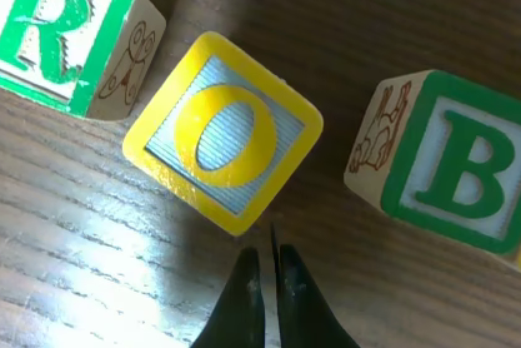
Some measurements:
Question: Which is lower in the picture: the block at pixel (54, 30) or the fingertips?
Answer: the fingertips

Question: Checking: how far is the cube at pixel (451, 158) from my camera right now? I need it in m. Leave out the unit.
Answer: 0.079

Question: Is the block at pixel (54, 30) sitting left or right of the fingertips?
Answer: left

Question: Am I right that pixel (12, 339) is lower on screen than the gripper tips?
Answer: yes

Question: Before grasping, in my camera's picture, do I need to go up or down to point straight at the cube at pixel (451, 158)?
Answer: up

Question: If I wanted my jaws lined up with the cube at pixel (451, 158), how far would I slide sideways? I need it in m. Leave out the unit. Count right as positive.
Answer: +0.038

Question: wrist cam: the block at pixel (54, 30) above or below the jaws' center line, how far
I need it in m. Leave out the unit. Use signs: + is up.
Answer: +0.058

